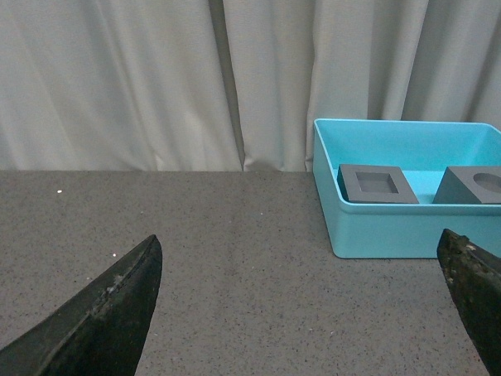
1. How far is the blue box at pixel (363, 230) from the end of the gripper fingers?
approx. 0.334m
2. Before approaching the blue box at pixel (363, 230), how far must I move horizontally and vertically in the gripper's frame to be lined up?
0.114m right, then 0.192m down
